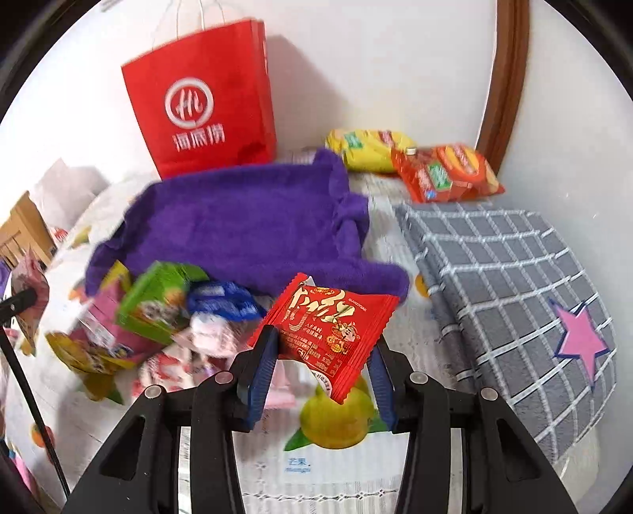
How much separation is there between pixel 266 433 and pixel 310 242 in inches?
7.64

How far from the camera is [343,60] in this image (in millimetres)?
323

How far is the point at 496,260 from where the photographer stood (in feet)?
0.713

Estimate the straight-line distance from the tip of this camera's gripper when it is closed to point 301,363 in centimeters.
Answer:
6.9

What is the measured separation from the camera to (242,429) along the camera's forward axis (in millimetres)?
63

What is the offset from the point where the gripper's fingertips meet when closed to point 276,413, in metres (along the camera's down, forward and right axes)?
(0.070, 0.027, -0.034)

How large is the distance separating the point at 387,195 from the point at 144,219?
1.241ft

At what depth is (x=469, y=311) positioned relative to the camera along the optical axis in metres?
0.171

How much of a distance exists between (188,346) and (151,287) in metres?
0.055

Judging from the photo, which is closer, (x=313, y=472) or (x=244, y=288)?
(x=313, y=472)

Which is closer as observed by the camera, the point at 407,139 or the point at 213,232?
the point at 213,232

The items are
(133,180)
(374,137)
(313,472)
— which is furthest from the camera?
(133,180)

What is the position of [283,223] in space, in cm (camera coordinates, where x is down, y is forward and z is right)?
(-5.6, 29.0, -4.5)

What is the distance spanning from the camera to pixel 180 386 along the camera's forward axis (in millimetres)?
133

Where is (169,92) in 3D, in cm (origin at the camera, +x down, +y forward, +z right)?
(-26.7, 24.2, -22.9)

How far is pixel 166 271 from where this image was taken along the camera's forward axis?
17.1 cm

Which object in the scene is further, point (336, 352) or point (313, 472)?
point (313, 472)

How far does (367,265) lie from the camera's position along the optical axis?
201 millimetres

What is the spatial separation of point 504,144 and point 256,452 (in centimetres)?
66.0

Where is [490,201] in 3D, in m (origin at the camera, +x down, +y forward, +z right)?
(-0.114, 0.331, 0.288)

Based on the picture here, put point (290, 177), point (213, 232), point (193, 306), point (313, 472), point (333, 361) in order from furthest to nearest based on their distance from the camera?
point (290, 177) → point (213, 232) → point (193, 306) → point (313, 472) → point (333, 361)

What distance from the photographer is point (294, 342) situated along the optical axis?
106 millimetres

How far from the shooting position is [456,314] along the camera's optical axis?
0.590 feet

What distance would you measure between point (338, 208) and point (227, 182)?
0.634ft

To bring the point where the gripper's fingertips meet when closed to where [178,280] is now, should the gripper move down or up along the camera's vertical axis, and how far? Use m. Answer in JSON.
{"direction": "up", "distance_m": 0.027}

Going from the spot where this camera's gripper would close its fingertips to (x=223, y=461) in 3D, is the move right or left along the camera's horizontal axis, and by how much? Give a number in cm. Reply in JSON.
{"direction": "left", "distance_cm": 2.5}

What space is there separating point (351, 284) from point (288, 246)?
0.094 m
